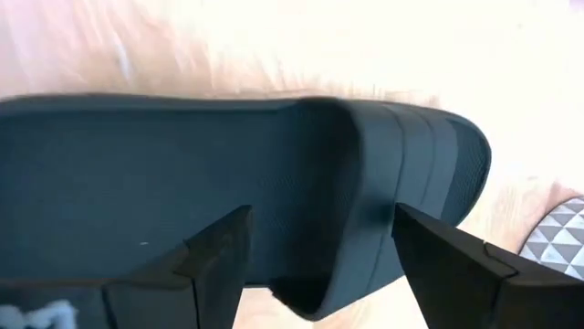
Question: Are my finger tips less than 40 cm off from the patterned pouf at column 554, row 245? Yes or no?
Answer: yes

